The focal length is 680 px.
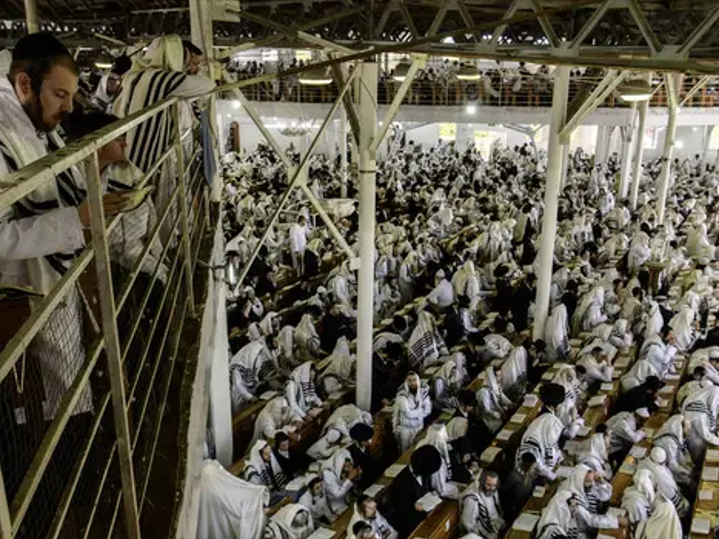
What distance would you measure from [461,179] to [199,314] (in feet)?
69.7

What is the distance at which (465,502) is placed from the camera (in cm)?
741

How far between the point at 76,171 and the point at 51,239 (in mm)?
951

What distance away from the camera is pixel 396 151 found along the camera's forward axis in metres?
34.4

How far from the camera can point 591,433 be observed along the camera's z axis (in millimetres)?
9357

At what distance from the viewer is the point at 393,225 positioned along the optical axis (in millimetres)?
17615

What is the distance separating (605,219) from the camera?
804 inches

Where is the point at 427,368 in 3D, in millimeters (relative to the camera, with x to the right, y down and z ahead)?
(1100, 1612, 11000)

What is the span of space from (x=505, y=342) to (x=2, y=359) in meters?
11.0

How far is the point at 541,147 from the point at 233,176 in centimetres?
1710

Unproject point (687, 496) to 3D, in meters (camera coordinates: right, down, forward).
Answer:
(4.19, 2.90, 8.66)

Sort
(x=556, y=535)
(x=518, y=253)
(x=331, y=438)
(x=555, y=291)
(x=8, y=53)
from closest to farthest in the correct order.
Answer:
(x=8, y=53)
(x=556, y=535)
(x=331, y=438)
(x=555, y=291)
(x=518, y=253)

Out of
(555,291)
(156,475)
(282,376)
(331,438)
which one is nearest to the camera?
(156,475)

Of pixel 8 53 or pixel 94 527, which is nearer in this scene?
pixel 94 527

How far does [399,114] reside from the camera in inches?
918

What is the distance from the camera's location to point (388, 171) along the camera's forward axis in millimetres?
27451

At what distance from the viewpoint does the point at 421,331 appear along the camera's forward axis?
11.3 metres

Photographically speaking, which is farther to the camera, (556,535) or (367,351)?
(367,351)

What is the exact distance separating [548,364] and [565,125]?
4083mm

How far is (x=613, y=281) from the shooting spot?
1420cm

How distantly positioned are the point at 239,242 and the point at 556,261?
24.6ft

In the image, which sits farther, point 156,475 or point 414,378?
point 414,378

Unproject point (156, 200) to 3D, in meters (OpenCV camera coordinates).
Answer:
(-1.13, -0.38, 3.78)
